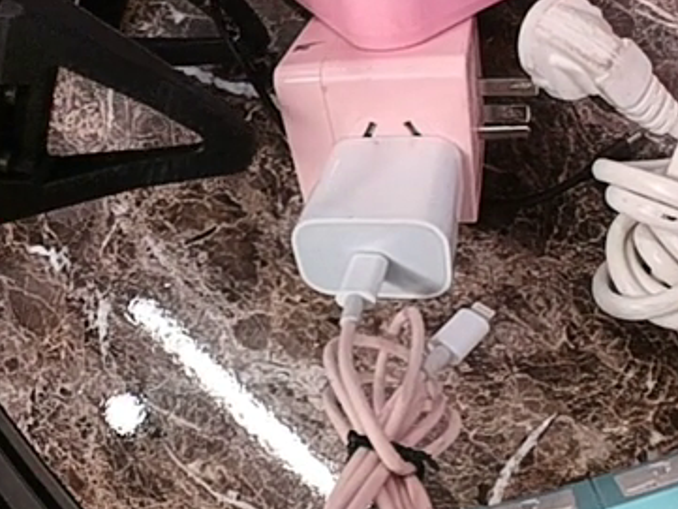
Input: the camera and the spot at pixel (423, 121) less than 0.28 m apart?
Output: Yes.
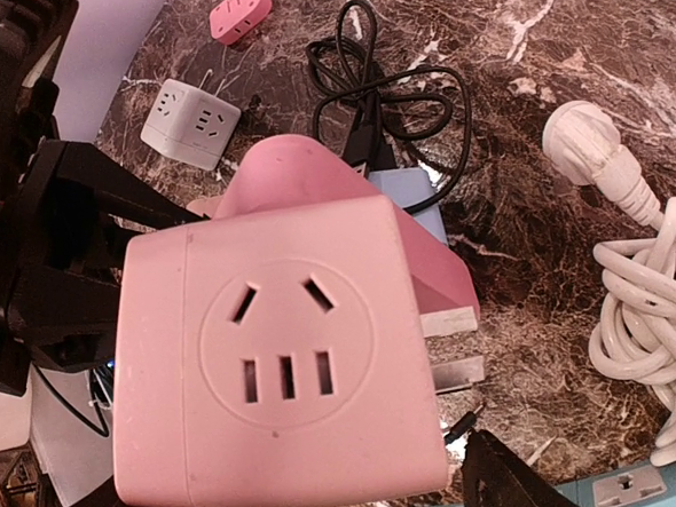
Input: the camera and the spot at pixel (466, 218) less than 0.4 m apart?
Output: Yes.
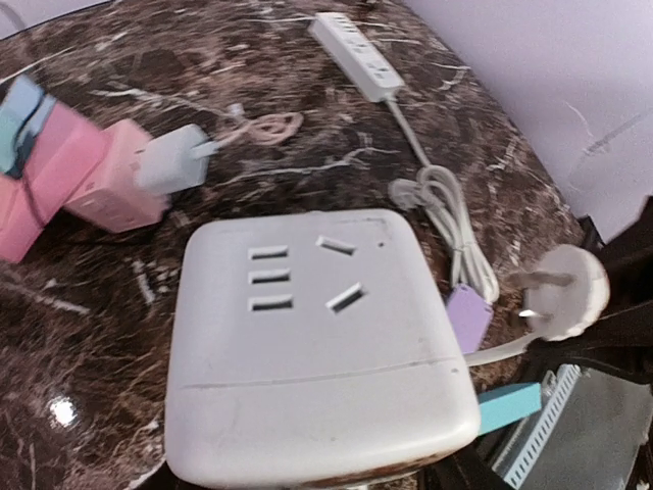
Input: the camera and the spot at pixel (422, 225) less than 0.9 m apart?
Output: Yes.
